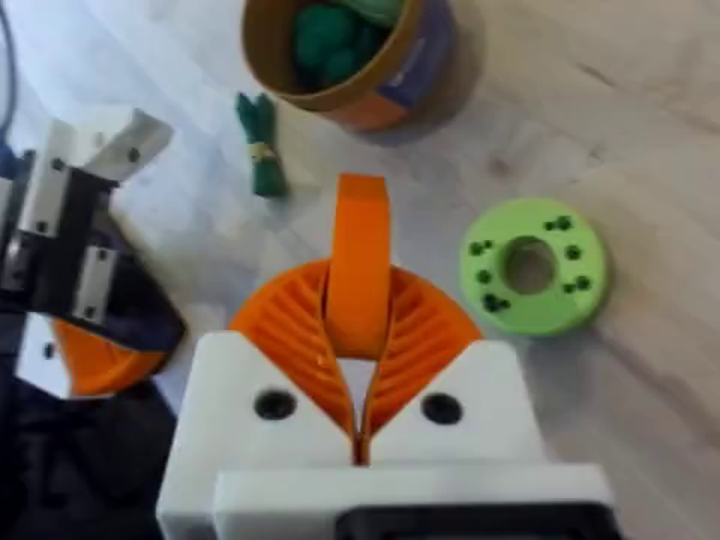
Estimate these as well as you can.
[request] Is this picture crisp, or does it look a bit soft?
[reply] A bit soft and blurry
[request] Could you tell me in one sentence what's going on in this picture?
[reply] A white gripper with ribbed pads holds a block-like object above a pale surface with a round holed disc, a small tied bundle and a tub nearby, while another robotic-looking device sits at the left.
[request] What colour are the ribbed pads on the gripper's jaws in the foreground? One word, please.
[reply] Orange
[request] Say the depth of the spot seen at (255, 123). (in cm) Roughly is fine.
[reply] About 48 centimetres.
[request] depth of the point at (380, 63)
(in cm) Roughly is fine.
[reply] About 33 centimetres.
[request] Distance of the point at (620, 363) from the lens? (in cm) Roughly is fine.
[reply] About 33 centimetres.
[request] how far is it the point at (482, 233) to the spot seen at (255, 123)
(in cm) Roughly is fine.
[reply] About 24 centimetres.
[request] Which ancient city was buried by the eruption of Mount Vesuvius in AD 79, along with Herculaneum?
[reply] Pompeii
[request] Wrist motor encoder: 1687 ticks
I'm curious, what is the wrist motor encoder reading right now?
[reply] 1687 ticks
